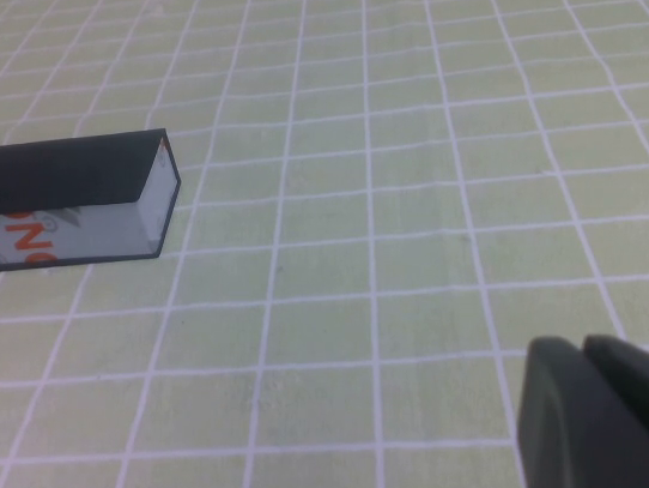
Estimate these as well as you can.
In camera coordinates, the spot at <526, 76> has a depth of 0.450m.
From the viewpoint of this photo, the spot at <599, 303> is 0.299m away.
The spot at <320, 215> is at a depth of 0.370m.
Between the spot at <438, 146> and the spot at <417, 393>, the one that comes first in depth is the spot at <417, 393>.
The camera depth at the spot at <483, 65> is 0.468m.
Relative to the camera, the spot at <465, 349> sits at a depth of 0.291m.
The vector from the spot at <483, 65> to the spot at <438, 146> has a length of 0.096m.
